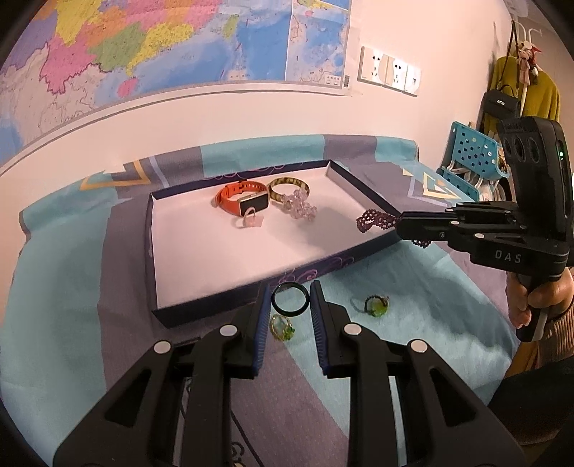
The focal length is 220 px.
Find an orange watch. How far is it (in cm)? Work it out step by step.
Pixel: (258, 200)
Edges: (216, 205), (268, 191)
Span in pixels = sqrt((268 - 216)^2 + (205 - 191)^2) = 54 px
Actual span: about 7.2 cm
Depth = focal length * actual span / span in pixels = 220 * 7.2 / 54 = 29.3 cm
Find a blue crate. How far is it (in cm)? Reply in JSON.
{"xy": [469, 148], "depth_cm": 61.9}
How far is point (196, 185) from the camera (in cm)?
28.5
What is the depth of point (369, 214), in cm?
18.7
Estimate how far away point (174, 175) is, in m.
0.339
